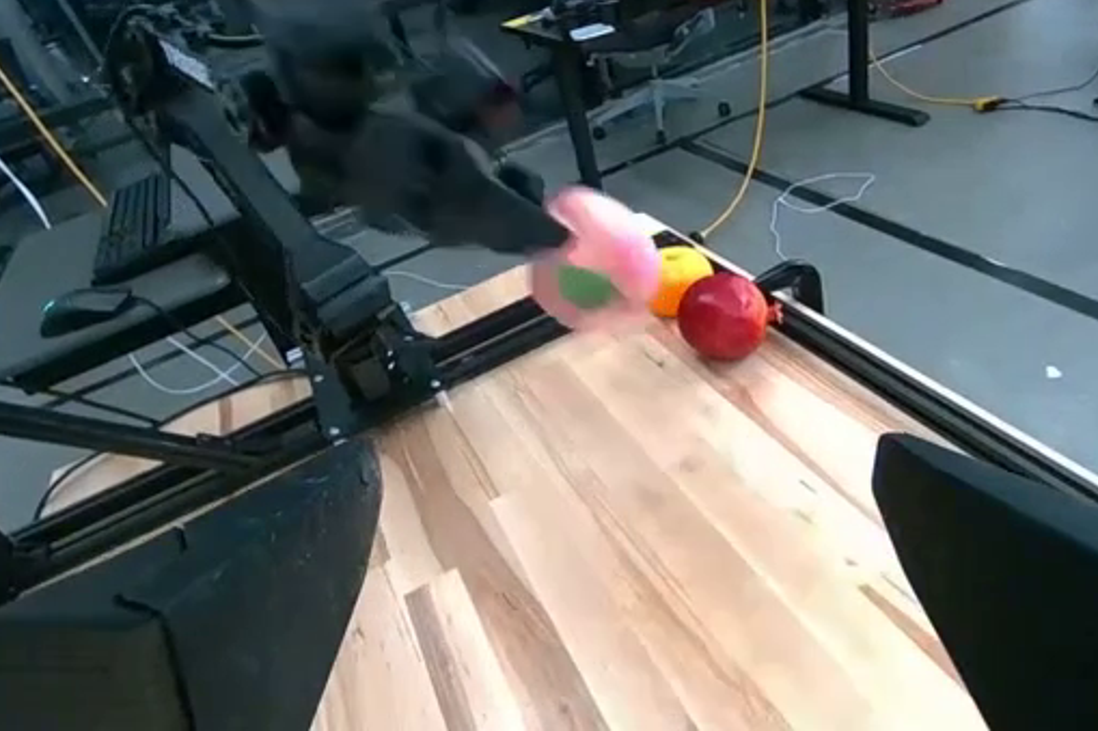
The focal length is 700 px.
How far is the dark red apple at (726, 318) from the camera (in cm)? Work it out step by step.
Actual size ≈ 8.2 cm
Edges: (692, 284), (756, 348)
Size in the image = sqrt((756 - 692)^2 + (348 - 284)^2) = 91 px
Depth = focal length * actual size / size in the image = 700 * 8.2 / 91 = 63.1 cm
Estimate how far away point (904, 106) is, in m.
3.119
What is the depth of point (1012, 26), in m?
3.650
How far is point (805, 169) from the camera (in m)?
2.909
